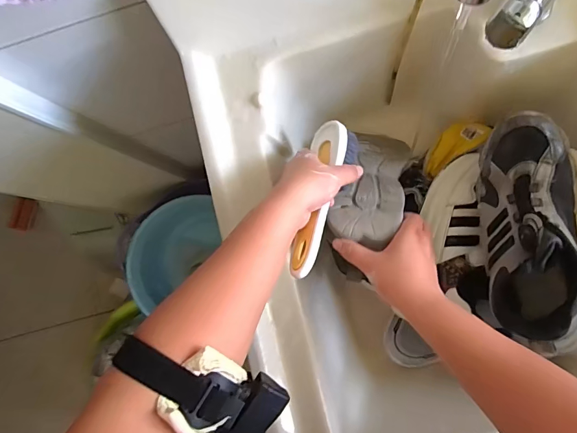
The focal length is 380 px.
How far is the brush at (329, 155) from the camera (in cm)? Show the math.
Edges: (333, 120), (304, 277)
Real size across the line of sight ≈ 17.6 cm
Apparent size = √((333 - 304)² + (277 - 120)²) = 160 px
Distance = focal length × real size / apparent size = 380 × 17.6 / 160 = 41.8 cm
